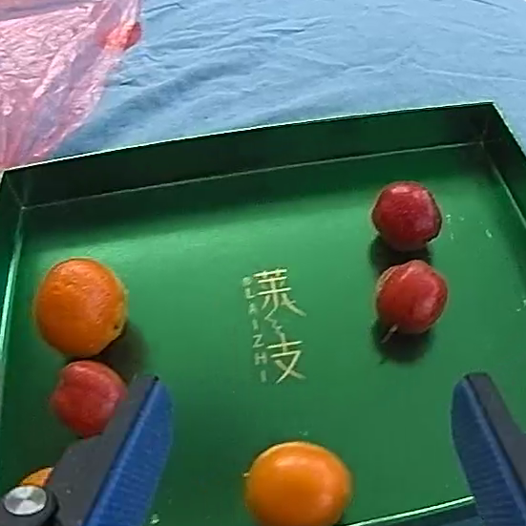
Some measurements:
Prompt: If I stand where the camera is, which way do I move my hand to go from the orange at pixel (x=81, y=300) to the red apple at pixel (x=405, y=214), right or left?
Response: Right

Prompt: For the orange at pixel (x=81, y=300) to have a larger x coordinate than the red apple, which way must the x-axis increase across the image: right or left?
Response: Left

